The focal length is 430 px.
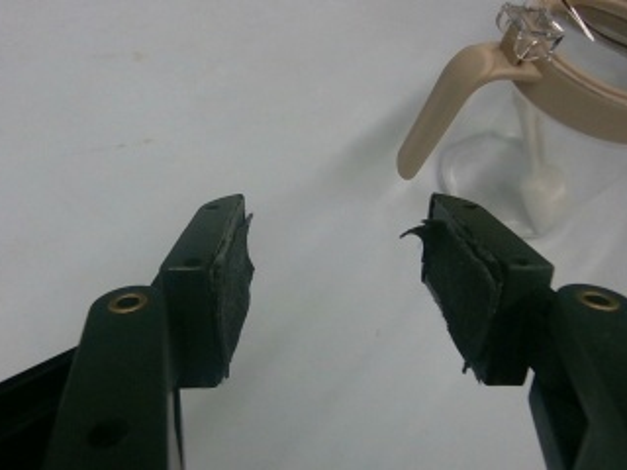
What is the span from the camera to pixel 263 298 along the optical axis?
19.2 centimetres

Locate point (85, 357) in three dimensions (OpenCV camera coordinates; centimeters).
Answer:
(-3.3, 1.8, 6.1)

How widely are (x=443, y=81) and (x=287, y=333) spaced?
12.5 centimetres

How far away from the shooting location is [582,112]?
15.9 cm

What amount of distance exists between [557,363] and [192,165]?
0.642ft

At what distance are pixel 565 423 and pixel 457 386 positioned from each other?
129 millimetres

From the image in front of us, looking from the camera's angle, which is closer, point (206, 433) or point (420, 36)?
point (206, 433)

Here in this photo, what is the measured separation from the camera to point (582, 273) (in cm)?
22.3

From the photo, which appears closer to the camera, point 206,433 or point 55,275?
point 206,433

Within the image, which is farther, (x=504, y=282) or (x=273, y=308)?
(x=273, y=308)

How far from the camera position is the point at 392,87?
27.7cm

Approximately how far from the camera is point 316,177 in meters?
0.23

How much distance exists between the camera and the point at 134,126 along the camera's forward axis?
0.762ft

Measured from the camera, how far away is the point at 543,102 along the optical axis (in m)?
0.17

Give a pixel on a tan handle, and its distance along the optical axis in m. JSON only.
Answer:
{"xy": [439, 112], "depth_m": 0.181}

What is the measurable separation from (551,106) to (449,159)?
8.5 cm

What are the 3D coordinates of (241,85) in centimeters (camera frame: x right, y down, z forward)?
(-4.4, -9.2, 26.0)

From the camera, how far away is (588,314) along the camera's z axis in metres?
0.07
